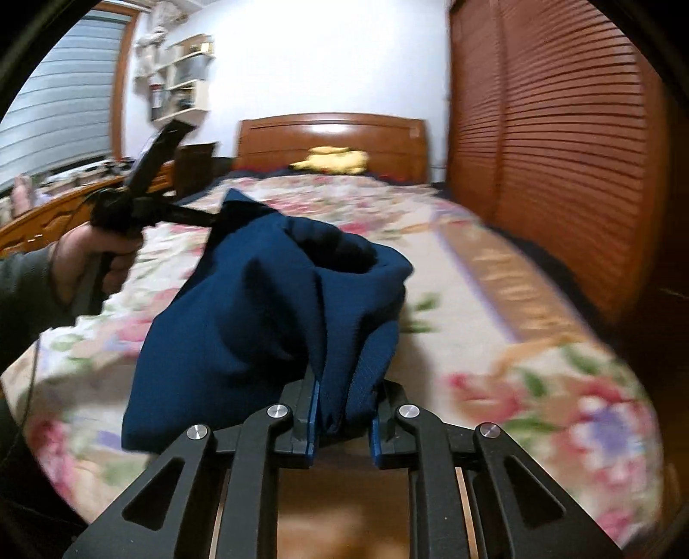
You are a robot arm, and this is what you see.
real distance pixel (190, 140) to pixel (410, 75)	180.2 centimetres
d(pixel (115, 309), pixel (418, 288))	43.2 centimetres
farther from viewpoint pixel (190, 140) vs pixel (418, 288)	Pixel (190, 140)
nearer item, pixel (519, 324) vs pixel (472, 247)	Pixel (519, 324)
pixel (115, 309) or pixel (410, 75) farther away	Pixel (410, 75)
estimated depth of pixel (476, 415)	17.0 centimetres
